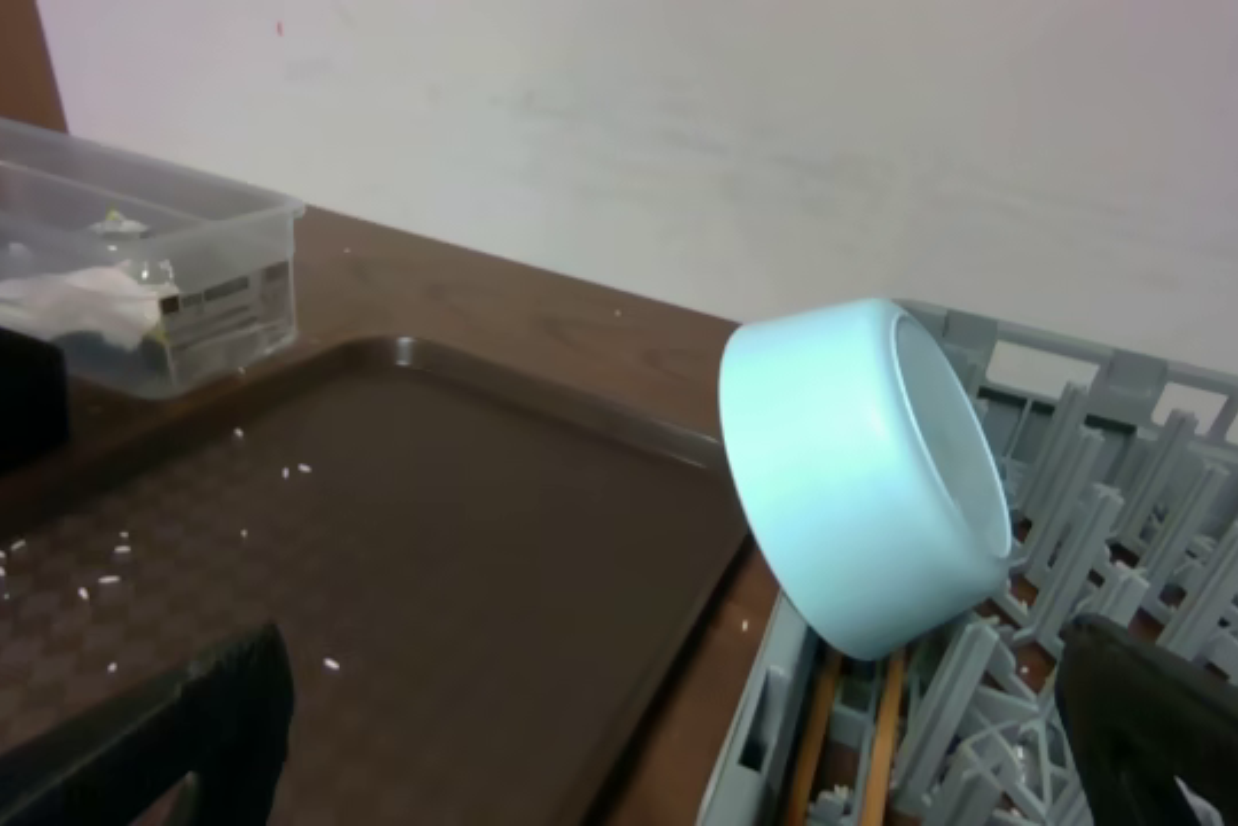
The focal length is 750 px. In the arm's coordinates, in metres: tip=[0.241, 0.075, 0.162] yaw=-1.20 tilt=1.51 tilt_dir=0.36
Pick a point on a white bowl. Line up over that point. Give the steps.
White bowl: pixel (867, 485)
Where the gripper would land: below the image
Gap right in the image ≈ 0.052 m
Gap up in the image ≈ 0.098 m
Image right, in the arm's axes = (cos(yaw), sin(yaw)) = (cos(-1.20), sin(-1.20)) = (0.362, -0.932)
Image up, in the arm's axes = (-sin(yaw), cos(yaw)) = (0.932, 0.362)
Move = gap right × image right + gap up × image up = 0.052 × (0.362, -0.932) + 0.098 × (0.932, 0.362) = (0.110, -0.013) m
Goal = tip + move = (0.241, 0.075) + (0.110, -0.013) = (0.351, 0.062) m
Length of the move = √(0.110² + (-0.013)²) = 0.111 m
Lined up before moving (within 0.02 m)? 0.111 ≥ 0.02, so no
